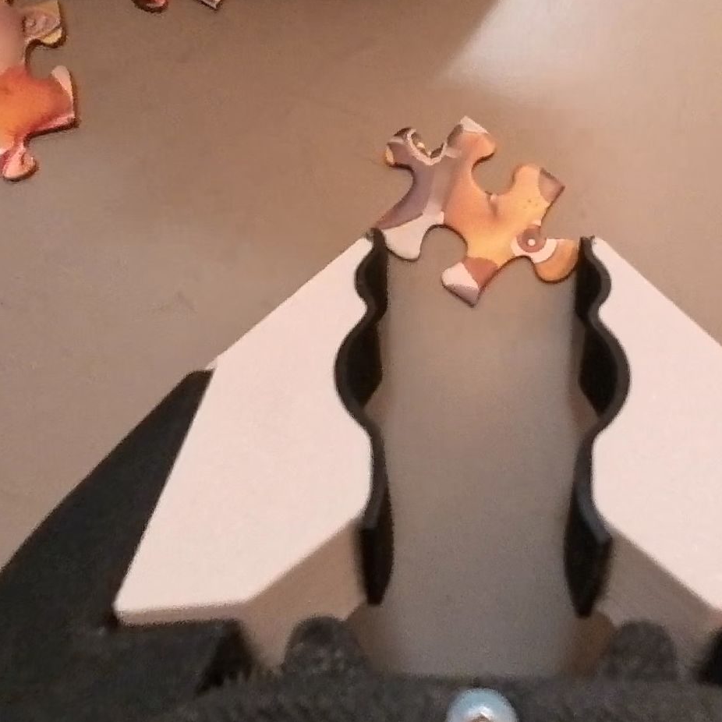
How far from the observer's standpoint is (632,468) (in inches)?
2.90

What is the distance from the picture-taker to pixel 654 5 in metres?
0.147

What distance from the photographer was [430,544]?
0.486 ft

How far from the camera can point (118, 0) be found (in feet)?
0.582

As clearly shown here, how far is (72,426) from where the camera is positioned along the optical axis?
6.62 inches

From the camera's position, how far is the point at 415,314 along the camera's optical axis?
0.504 ft

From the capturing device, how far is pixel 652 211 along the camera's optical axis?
0.469 feet

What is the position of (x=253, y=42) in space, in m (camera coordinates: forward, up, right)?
(0.169, 0.086, -0.027)

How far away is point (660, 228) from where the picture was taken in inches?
5.60

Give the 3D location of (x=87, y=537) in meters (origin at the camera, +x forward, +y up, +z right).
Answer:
(0.079, -0.018, -0.028)

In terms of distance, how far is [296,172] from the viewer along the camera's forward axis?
16.3cm

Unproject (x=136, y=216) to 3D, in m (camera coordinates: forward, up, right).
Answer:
(0.170, 0.038, -0.054)
